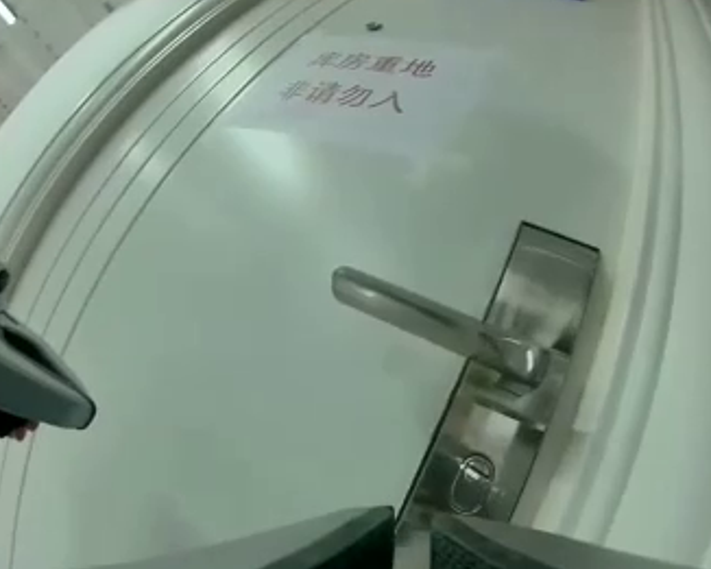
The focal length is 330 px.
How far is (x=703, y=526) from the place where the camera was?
85 millimetres

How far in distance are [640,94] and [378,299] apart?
0.431 metres

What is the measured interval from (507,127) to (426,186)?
0.118m

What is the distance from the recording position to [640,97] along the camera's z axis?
29.8 cm

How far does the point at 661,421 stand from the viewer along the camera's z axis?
130mm

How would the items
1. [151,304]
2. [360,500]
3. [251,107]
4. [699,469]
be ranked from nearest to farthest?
1. [699,469]
2. [360,500]
3. [151,304]
4. [251,107]

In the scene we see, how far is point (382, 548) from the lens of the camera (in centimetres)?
7.9

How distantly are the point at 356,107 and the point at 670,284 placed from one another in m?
0.365

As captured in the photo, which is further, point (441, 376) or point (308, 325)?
point (308, 325)

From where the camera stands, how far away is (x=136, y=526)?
0.753 feet

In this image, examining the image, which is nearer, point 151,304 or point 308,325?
point 308,325

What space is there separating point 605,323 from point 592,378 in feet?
0.152

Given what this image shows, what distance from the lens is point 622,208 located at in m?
0.241

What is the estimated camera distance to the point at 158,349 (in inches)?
11.87

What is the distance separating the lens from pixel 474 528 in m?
0.073

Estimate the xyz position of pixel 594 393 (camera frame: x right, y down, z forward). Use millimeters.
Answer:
(155, 67, 170)

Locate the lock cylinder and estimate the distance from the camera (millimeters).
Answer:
(478, 478), 175 millimeters

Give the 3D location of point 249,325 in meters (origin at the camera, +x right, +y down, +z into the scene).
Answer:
(-0.091, 0.034, 0.283)
